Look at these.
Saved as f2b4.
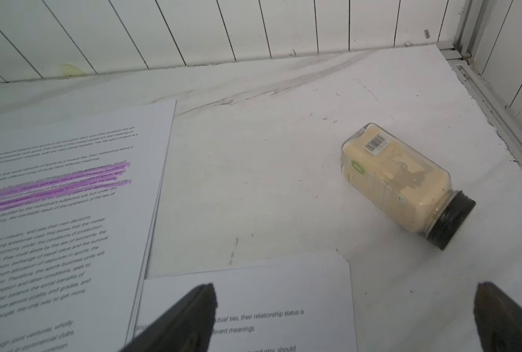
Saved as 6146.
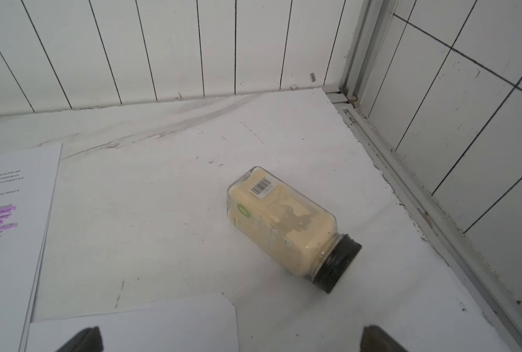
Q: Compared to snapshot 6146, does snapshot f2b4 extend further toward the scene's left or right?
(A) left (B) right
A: (A)
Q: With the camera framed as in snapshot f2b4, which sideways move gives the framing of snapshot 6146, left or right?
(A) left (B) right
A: (B)
